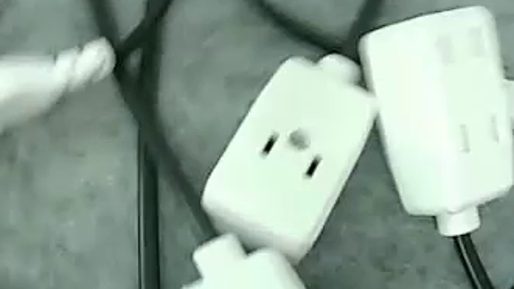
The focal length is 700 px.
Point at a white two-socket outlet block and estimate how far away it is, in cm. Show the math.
Pixel: (432, 69)
Endpoints: (423, 16), (466, 232)
Span in the image = √((466 − 423)² + (232 − 16)²) = 220 px
Real span ≈ 5.7 cm
Depth = focal length × real span ÷ span in the image = 700 × 5.7 ÷ 220 = 18.1 cm
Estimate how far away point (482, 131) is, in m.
0.181
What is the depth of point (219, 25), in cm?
21.0
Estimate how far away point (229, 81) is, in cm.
20.6
